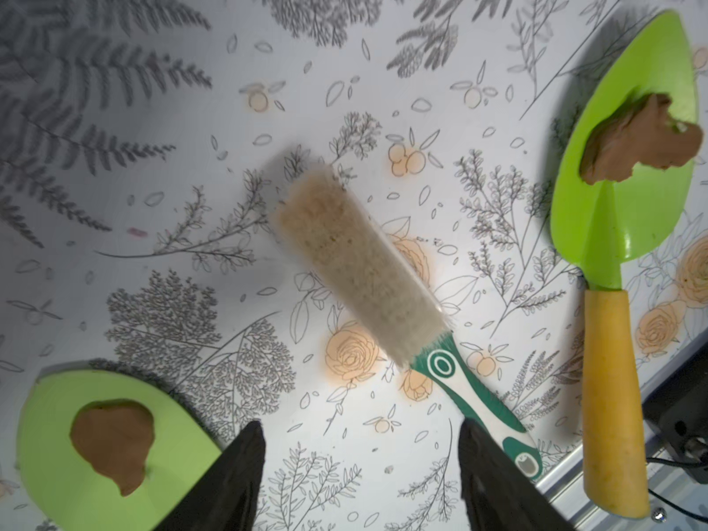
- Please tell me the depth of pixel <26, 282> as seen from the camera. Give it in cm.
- 12.9 centimeters.
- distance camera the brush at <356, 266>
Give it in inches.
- 4.4 inches.
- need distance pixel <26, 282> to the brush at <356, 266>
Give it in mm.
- 142 millimeters.
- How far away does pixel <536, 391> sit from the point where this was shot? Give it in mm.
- 168 millimeters.
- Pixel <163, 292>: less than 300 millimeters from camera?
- Yep.
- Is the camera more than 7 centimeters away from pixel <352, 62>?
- Yep.
